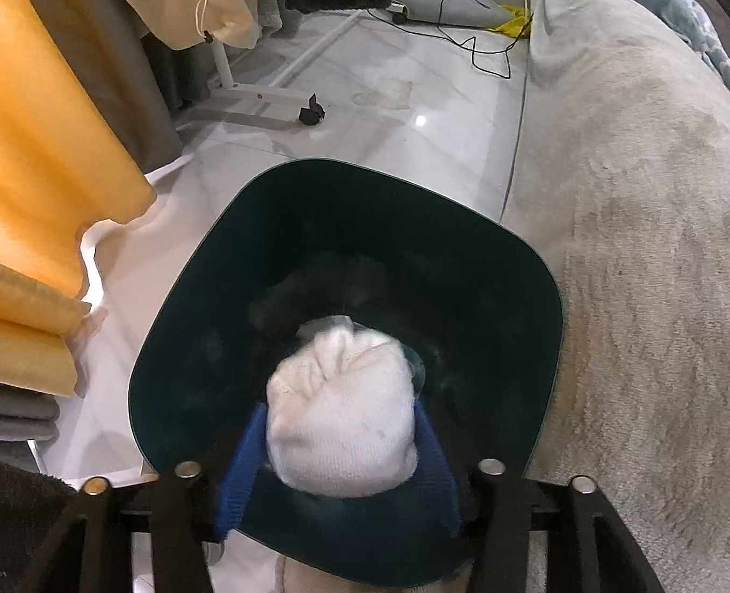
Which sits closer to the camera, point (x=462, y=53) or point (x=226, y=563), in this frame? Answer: Point (x=226, y=563).
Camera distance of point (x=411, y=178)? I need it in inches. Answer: 21.8 in.
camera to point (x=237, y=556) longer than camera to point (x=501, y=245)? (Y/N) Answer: Y.
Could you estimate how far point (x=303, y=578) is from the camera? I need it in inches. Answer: 6.9 in.
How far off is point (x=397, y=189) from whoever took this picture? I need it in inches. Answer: 8.1 in.
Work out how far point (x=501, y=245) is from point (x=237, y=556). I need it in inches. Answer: 20.0 in.
